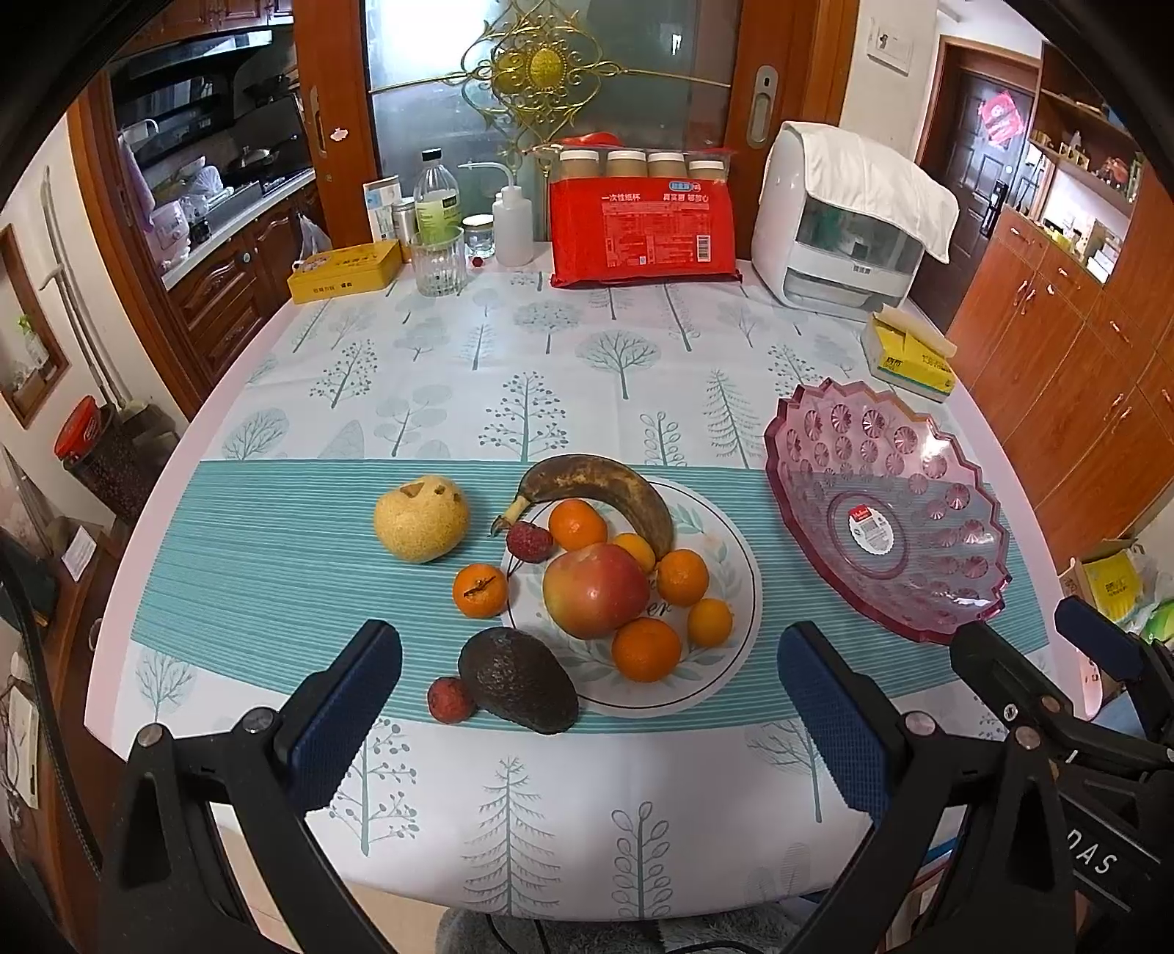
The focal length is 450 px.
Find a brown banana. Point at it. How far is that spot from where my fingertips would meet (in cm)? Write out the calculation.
Where the fingertips would meet: at (583, 615), depth: about 13.1 cm
Brown banana: at (610, 489), depth: about 36.0 cm
Ahead = object depth - fingertip depth = 36.0 - 13.1 = 22.9 cm
Right of the fingertips: about 2.1 cm
Down from the fingertips: about -4.2 cm
Straight-line distance = sqrt(ahead^2 + right^2 + down^2) = sqrt(22.9^2 + 2.1^2 + (-4.2)^2) = 23.4 cm
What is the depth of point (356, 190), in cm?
60.3
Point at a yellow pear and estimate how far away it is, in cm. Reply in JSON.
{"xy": [420, 518], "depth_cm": 30.2}
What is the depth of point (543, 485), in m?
0.363
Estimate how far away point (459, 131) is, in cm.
56.0
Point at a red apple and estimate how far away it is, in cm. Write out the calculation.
Position in the image: (595, 591)
Edge pixels: (551, 618), (637, 561)
Apparent size = sqrt((637 - 551)^2 + (618 - 561)^2) = 103 px
Real size: about 6.7 cm
Depth = focal length * real size / apparent size = 450 * 6.7 / 103 = 29.3 cm
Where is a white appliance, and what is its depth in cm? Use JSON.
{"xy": [844, 235], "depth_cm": 49.2}
